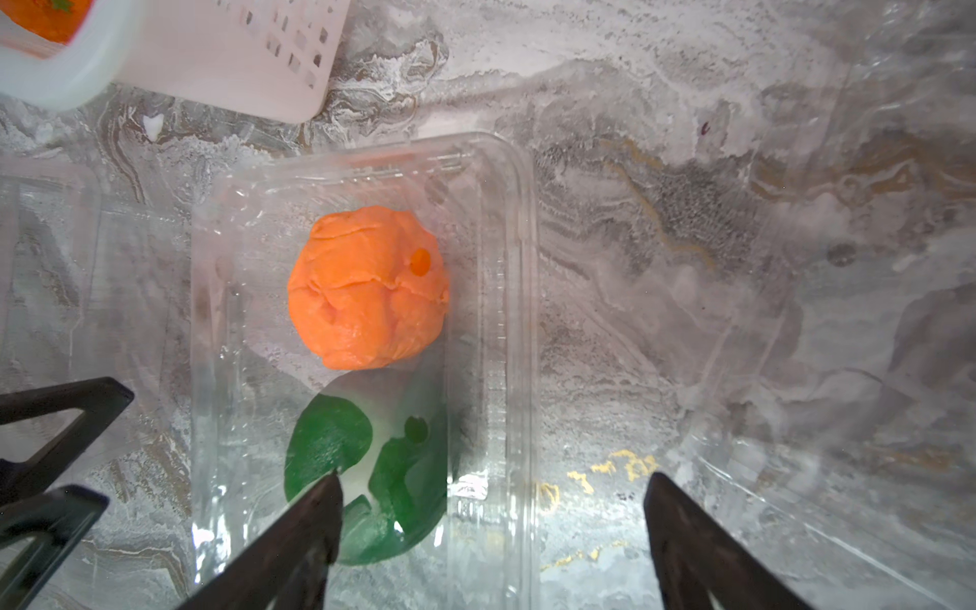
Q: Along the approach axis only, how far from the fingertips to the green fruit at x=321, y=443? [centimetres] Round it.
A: Roughly 3 centimetres.
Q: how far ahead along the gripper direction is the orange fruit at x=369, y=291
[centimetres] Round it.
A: Roughly 5 centimetres.
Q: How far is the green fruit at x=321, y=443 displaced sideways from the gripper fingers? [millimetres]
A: Left: 64 millimetres.
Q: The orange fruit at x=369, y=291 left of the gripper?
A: Yes.
